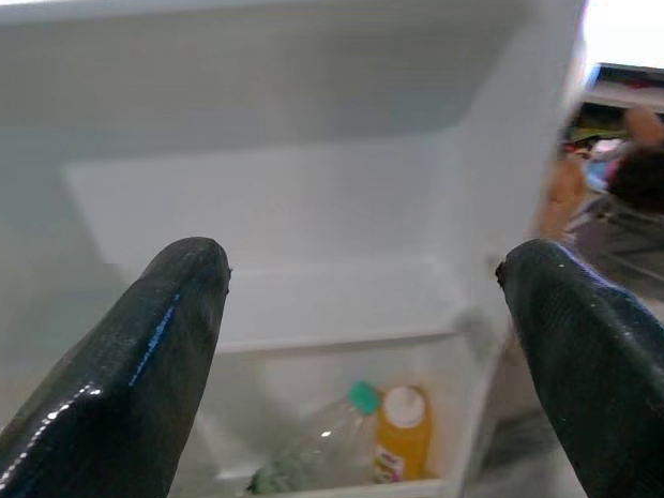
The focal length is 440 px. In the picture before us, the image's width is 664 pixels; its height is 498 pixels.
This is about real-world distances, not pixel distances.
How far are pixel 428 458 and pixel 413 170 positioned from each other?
311 mm

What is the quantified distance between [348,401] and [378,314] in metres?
0.180

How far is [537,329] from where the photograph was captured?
0.087m

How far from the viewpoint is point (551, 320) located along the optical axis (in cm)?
8.2

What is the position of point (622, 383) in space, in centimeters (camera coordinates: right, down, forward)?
(4.3, 2.0, 6.3)

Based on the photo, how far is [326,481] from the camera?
1.474 feet

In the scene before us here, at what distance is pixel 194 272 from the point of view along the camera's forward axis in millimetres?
81

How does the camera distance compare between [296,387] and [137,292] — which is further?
[296,387]

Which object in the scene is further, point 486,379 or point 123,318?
point 486,379

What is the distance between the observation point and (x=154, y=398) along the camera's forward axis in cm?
6.4

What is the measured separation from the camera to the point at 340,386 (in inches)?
16.70

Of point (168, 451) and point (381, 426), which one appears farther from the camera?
point (381, 426)

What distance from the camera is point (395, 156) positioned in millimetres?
267

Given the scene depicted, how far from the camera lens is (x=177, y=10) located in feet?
0.575

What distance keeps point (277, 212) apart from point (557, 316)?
0.751ft

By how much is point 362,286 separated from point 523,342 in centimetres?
21.5

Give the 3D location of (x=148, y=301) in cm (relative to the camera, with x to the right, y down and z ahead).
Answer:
(-3.0, 0.8, 7.0)

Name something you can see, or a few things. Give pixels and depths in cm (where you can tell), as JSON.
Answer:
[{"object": "clear green-capped bottle", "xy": [312, 444]}, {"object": "orange juice bottle", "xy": [402, 434], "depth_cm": 41.7}]
